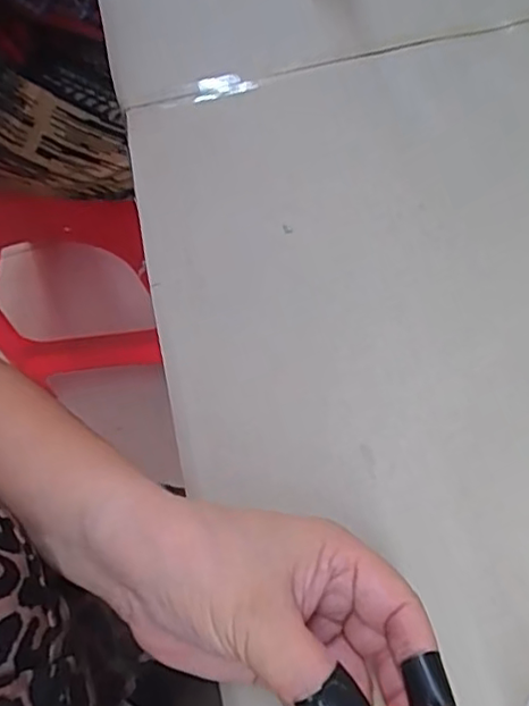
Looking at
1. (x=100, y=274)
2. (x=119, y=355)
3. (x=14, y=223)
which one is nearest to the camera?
(x=14, y=223)

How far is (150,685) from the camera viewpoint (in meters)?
0.366

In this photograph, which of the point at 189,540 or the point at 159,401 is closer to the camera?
the point at 189,540

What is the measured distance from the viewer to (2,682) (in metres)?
0.236

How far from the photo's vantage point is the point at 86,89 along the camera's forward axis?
603 mm

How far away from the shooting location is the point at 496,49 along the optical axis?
0.402 meters

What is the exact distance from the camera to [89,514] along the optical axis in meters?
0.270

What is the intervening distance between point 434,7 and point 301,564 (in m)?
0.447

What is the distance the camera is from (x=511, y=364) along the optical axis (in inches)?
12.61

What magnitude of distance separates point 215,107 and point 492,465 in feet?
0.893

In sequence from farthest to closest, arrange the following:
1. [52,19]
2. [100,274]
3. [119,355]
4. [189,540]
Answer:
[100,274] > [119,355] > [52,19] > [189,540]

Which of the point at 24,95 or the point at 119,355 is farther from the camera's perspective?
the point at 119,355

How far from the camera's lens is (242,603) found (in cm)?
22.7

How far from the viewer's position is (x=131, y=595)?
258 mm

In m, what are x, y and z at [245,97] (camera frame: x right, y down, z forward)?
(-0.011, -0.160, 0.408)

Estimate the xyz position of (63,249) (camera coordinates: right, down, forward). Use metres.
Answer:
(-0.406, -0.211, 1.362)

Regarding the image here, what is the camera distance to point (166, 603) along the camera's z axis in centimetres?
24.3

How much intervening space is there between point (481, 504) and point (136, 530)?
6.14 inches

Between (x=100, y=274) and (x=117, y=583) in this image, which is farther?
(x=100, y=274)

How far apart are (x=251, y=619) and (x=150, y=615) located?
4.7cm

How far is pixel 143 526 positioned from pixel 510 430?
17.4 cm

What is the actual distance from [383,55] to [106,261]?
3.498 ft

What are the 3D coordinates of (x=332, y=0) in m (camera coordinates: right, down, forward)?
(0.051, -0.264, 0.483)
